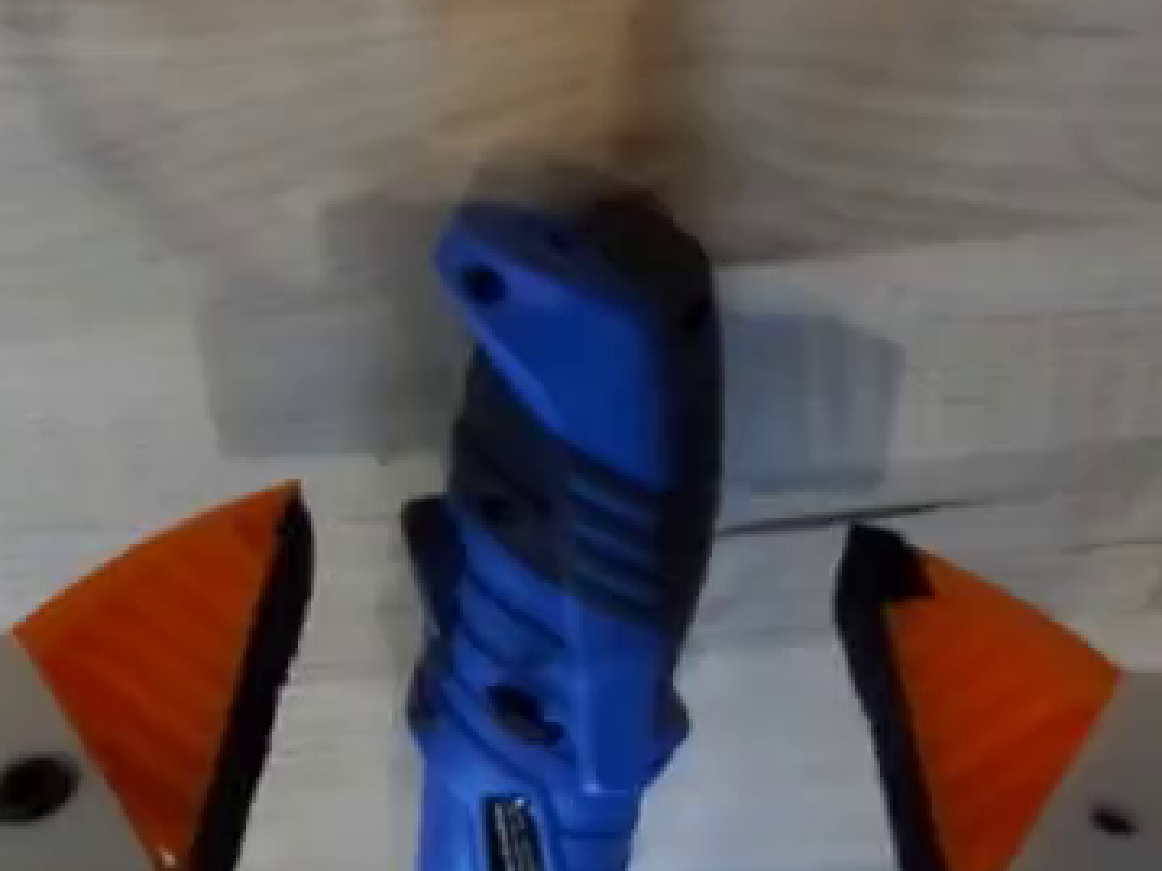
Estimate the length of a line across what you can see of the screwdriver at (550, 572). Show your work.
Real span ~ 5.2 cm
Endpoints: (411, 555), (700, 591)
Apparent span = sqrt((700 - 411)**2 + (591 - 555)**2) = 291 px
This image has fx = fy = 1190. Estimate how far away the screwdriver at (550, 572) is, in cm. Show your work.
Depth = focal length * real span / apparent span = 1190 * 5.2 / 291 = 21.3 cm
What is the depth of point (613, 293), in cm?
17.6
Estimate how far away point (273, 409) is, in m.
0.228
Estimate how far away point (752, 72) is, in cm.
19.2
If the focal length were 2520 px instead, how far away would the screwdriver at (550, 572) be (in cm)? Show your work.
Depth = focal length * real span / apparent span = 2520 * 5.2 / 291 = 45.0 cm
